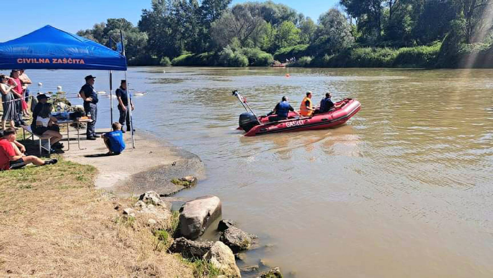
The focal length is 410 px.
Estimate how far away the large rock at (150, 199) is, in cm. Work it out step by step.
Edges: (139, 196), (163, 201)
Real span ≈ 32.4 cm
Span in the image = √((163 - 139)² + (201 - 196)²) = 25 px
Depth = focal length · real span / span in the image = 410 · 32.4 / 25 = 531.4 cm
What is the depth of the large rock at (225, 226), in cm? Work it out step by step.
Edges: (217, 229), (233, 221)
Real span ≈ 22.3 cm
Span in the image = √((233 - 217)² + (229 - 221)²) = 18 px
Depth = focal length · real span / span in the image = 410 · 22.3 / 18 = 507.9 cm
